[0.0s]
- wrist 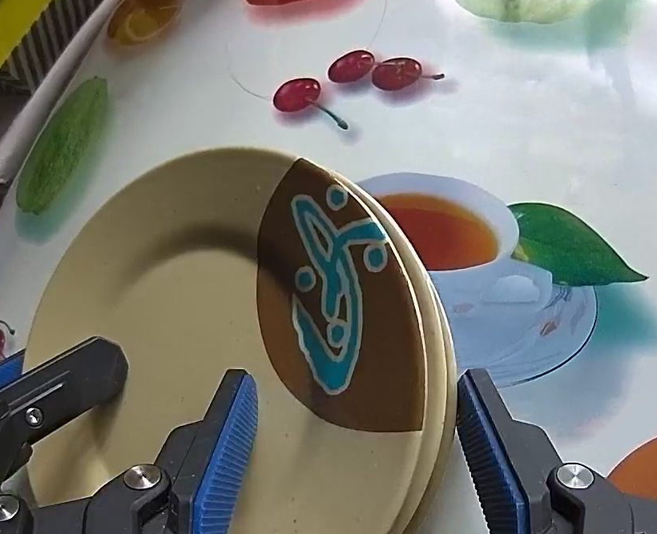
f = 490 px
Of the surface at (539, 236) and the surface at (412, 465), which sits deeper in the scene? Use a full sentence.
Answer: Seen from the camera, of the surface at (539, 236) and the surface at (412, 465) the further one is the surface at (539, 236).
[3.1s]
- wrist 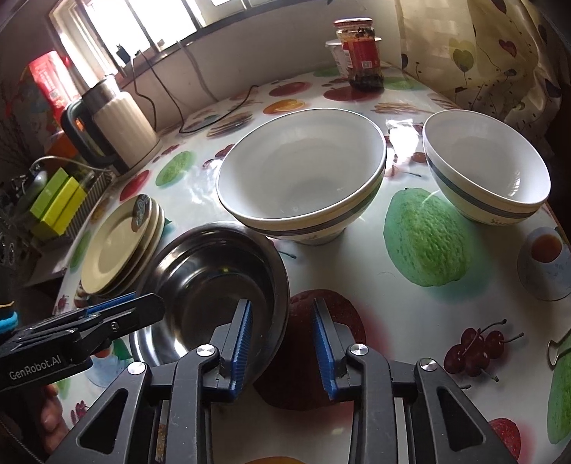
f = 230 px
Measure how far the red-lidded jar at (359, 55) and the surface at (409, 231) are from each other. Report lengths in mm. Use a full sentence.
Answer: The distance separating the red-lidded jar at (359, 55) and the surface at (409, 231) is roughly 311 mm.
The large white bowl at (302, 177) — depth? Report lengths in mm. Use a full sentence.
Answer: As far as I can tell, the large white bowl at (302, 177) is 173 mm from the camera.
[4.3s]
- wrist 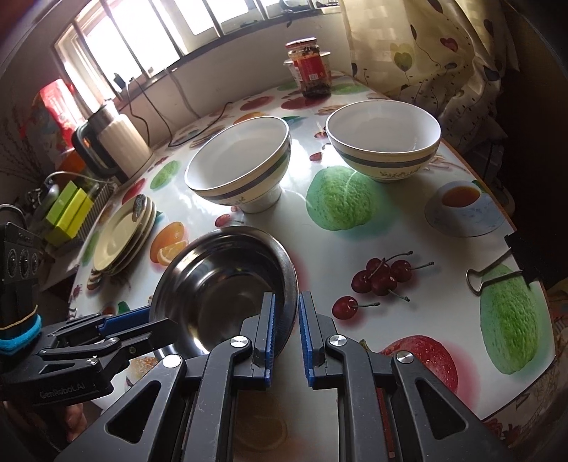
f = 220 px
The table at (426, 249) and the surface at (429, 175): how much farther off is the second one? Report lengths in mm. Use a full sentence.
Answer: In this image, the surface at (429, 175) is behind the table at (426, 249) by roughly 37 mm.
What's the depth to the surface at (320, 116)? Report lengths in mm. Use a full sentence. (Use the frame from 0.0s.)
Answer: The range from the camera to the surface at (320, 116) is 184 mm.
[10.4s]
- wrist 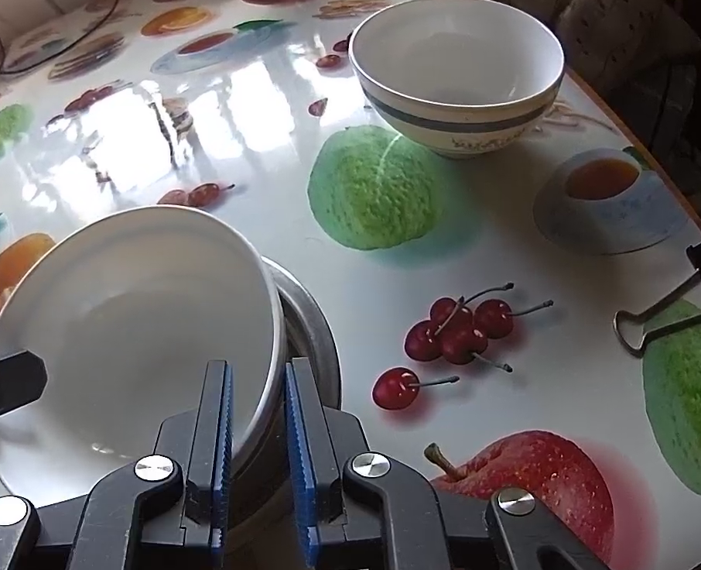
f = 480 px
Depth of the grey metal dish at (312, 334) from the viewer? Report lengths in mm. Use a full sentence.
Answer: Measured from the camera, the grey metal dish at (312, 334) is 154 mm away.
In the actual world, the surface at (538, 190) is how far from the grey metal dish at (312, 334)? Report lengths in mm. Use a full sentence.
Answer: A straight line from the surface at (538, 190) to the grey metal dish at (312, 334) would be 151 mm long.
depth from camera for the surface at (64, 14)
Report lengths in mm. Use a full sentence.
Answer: The surface at (64, 14) lies at roughly 539 mm from the camera.
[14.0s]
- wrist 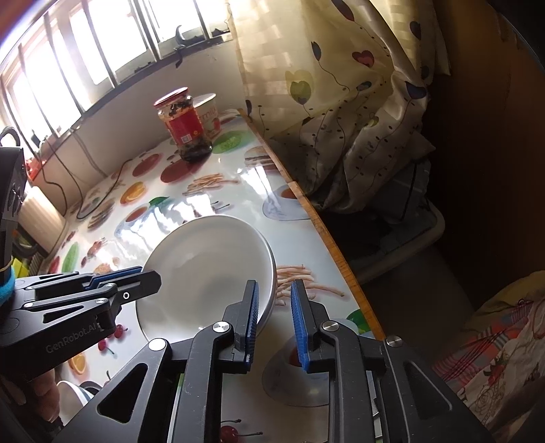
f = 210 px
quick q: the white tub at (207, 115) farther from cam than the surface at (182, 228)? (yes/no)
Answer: Yes.
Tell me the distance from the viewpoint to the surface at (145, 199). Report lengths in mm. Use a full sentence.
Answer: The surface at (145, 199) is at a depth of 324 mm.
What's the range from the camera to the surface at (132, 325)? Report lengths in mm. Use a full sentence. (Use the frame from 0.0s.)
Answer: Seen from the camera, the surface at (132, 325) lies at a depth of 152 mm.
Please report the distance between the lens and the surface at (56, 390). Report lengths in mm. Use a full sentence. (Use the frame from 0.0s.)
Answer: Seen from the camera, the surface at (56, 390) lies at a depth of 121 mm.
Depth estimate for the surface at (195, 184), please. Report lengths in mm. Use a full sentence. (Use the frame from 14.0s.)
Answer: Looking through the camera, the surface at (195, 184) is about 305 mm away.
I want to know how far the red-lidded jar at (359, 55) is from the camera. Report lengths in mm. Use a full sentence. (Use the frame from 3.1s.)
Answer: Seen from the camera, the red-lidded jar at (359, 55) lies at a depth of 283 mm.
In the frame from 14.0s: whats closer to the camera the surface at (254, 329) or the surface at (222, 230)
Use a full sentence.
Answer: Looking at the surface at (254, 329) and the surface at (222, 230), the camera sits closer to the surface at (254, 329).
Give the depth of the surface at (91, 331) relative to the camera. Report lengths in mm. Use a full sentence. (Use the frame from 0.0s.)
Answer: The estimated depth of the surface at (91, 331) from the camera is 158 mm.
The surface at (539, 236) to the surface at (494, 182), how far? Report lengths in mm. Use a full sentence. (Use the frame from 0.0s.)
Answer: The Euclidean distance from the surface at (539, 236) to the surface at (494, 182) measures 23 mm.
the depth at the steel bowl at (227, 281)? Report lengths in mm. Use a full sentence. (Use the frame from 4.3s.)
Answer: The photo places the steel bowl at (227, 281) at a depth of 179 mm.
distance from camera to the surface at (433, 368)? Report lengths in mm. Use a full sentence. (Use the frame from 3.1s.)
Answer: Relative to the camera, the surface at (433, 368) sits at a depth of 61 mm.
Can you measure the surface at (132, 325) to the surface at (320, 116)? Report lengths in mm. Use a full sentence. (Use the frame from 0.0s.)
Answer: The Euclidean distance from the surface at (132, 325) to the surface at (320, 116) measures 103 mm.
